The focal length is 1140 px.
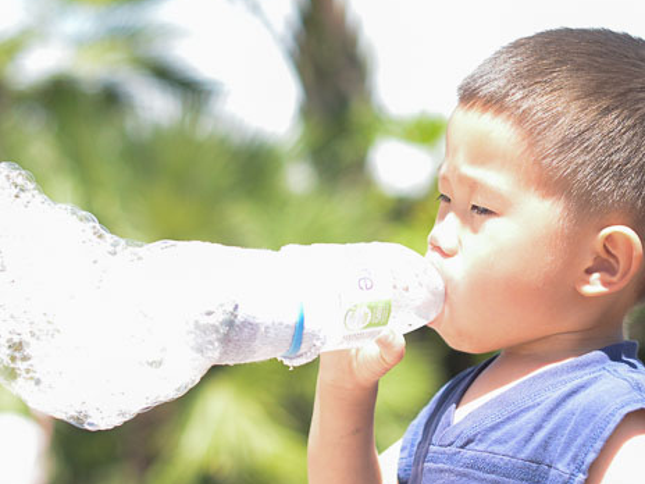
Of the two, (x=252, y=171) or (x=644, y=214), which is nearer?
(x=644, y=214)

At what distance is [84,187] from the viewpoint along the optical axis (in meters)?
7.23

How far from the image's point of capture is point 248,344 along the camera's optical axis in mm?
1316

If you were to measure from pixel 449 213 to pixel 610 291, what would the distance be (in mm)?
213

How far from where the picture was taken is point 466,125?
135cm

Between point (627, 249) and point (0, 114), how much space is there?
26.5 ft

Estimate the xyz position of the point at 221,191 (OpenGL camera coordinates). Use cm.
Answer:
(-63, 32, -716)

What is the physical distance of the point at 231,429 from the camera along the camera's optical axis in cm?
658

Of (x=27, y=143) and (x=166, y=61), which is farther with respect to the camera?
(x=166, y=61)

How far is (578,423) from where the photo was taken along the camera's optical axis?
4.02 ft

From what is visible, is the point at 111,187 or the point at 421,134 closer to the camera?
the point at 111,187

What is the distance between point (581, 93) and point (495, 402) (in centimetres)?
38

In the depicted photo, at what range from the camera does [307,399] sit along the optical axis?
7.19 metres

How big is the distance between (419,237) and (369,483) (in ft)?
19.6

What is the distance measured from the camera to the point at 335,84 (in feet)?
32.3

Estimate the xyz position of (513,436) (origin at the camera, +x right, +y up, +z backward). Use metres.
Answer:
(0.22, -0.22, -1.27)

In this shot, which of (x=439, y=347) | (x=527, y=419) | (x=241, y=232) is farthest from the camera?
(x=439, y=347)

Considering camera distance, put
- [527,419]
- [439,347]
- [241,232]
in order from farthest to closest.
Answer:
[439,347]
[241,232]
[527,419]

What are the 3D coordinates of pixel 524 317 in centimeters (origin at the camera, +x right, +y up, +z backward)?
(24, -9, -133)

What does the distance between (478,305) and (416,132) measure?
734cm

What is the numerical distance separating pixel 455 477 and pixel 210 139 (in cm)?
622

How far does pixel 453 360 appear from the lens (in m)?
9.43

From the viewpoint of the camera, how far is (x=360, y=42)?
9.91 m
